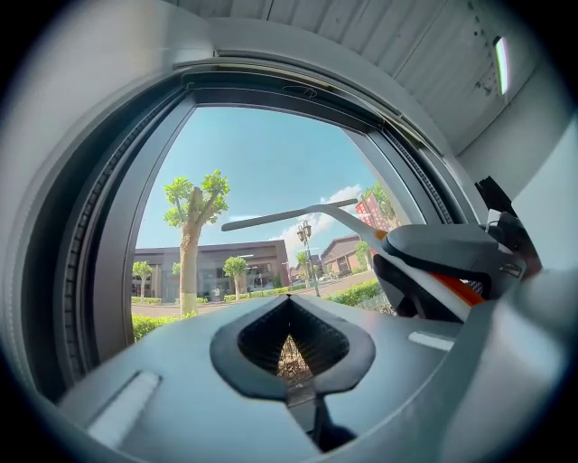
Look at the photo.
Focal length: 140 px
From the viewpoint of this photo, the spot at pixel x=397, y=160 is 427mm away.
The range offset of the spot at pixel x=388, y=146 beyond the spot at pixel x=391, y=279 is 375mm.
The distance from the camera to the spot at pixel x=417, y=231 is 65mm.
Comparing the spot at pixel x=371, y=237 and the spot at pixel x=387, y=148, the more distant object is the spot at pixel x=387, y=148.
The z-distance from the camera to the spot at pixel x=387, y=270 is 80mm.
